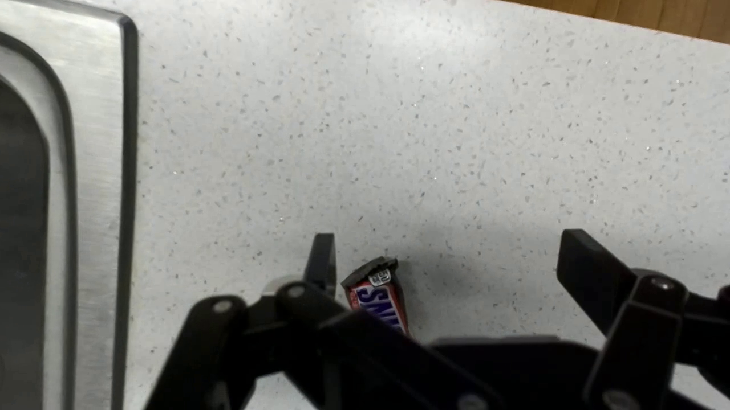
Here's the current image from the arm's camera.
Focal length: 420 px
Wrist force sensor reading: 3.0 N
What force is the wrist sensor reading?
3.0 N
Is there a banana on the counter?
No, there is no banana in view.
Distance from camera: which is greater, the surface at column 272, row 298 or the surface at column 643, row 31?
the surface at column 643, row 31
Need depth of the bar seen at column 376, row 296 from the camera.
23.7 centimetres
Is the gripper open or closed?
It is open.
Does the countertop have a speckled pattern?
Yes, the light countertop is covered in small specks.
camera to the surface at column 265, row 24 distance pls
22.7 centimetres
